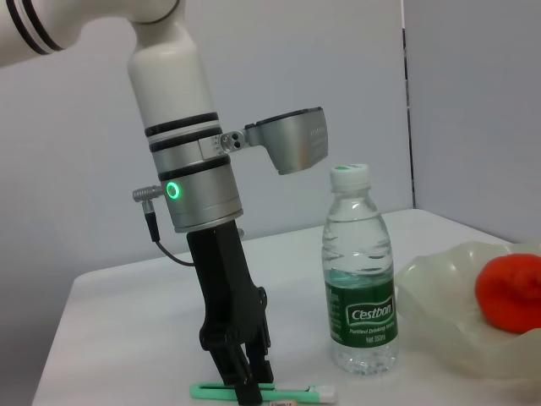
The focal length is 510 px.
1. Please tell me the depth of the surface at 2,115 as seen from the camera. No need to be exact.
76 centimetres
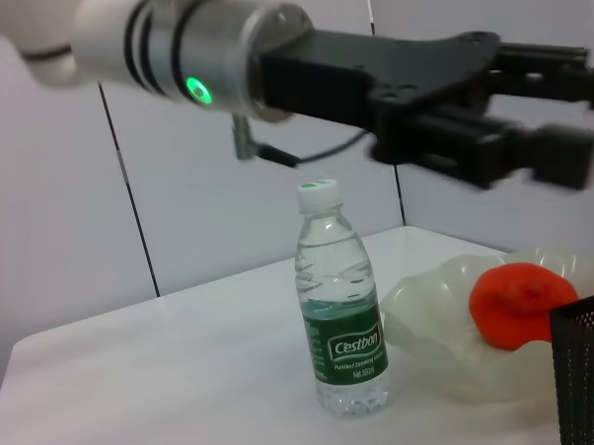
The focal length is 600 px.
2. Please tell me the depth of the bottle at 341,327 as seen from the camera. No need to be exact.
44 centimetres
